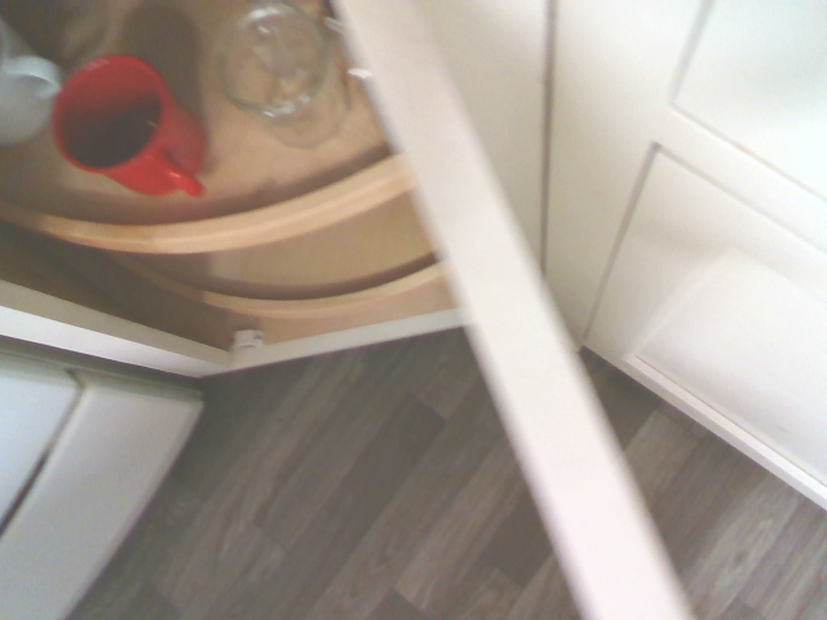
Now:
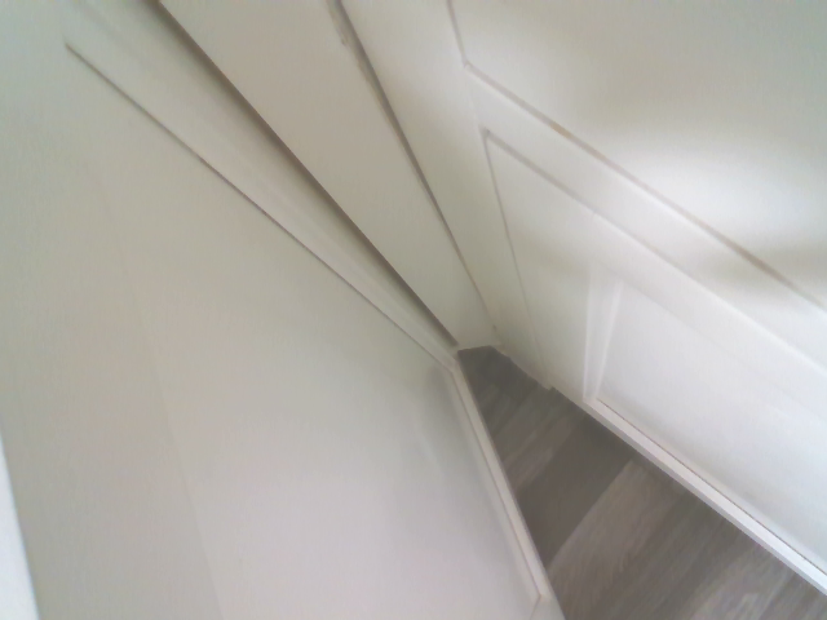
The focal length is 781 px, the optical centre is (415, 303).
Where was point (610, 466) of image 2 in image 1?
[637, 416]
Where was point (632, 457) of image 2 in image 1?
[657, 407]
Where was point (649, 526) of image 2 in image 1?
[674, 466]
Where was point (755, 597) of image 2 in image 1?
[770, 522]
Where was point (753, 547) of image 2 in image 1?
[767, 478]
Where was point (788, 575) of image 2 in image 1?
[799, 501]
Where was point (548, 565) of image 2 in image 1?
hidden
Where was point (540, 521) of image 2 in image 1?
hidden
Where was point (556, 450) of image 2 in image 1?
hidden
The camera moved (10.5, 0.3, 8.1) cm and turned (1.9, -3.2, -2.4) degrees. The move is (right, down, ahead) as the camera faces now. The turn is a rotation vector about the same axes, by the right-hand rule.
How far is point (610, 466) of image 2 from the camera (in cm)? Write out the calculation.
In image 1: (637, 416)
Lens distortion: small
Corrected for the turn = (637, 416) rotated by (-1.9, 3.2, 2.4) degrees = (681, 455)
Shift in x = 681 − 610 = 71 px
Pixels from centre = 681 − 415 = 266 px
Depth = (focal length × move right − pixels from centre × move ahead) ÷ shift = (781 × 10.5 − 266 × 8.1) ÷ 71 = (8200.5 − 2154.6) ÷ 71 = 6045.9 ÷ 71 = 85.2 cm
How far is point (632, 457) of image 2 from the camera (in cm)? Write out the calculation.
In image 1: (657, 407)
Lens distortion: small
Corrected for the turn = (657, 407) rotated by (-1.9, 3.2, 2.4) degrees = (702, 447)
Shift in x = 702 − 632 = 70 px
Pixels from centre = 702 − 415 = 287 px
Depth = (focal length × move right − pixels from centre × move ahead) ÷ shift = (781 × 10.5 − 287 × 8.1) ÷ 70 = (8200.5 − 2324.7) ÷ 70 = 5875.8 ÷ 70 = 83.9 cm
